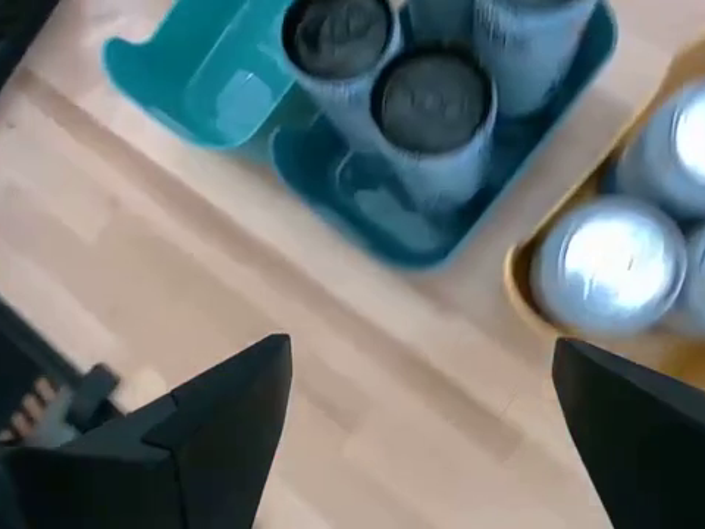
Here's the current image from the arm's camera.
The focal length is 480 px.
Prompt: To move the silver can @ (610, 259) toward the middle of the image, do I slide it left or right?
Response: Left

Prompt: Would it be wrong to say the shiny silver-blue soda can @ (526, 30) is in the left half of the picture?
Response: Yes

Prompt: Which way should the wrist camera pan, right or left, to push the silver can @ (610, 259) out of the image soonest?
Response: Left

